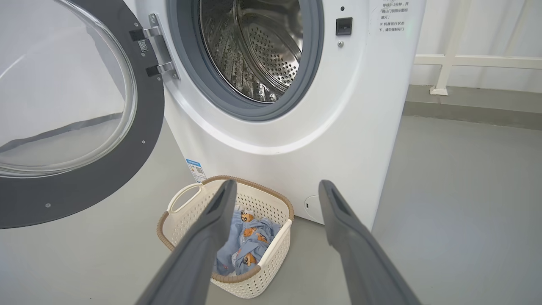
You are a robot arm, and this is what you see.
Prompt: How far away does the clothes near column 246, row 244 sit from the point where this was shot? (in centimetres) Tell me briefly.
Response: It's 42.6 cm away.

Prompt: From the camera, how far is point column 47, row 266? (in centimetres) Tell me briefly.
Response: Depth: 56.2 cm.

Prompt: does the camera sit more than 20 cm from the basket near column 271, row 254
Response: yes

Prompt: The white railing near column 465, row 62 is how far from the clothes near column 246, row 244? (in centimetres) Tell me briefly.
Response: I'd say 104.5 cm.

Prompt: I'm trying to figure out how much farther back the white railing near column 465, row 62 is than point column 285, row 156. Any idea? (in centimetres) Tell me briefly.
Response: 34.0 cm.

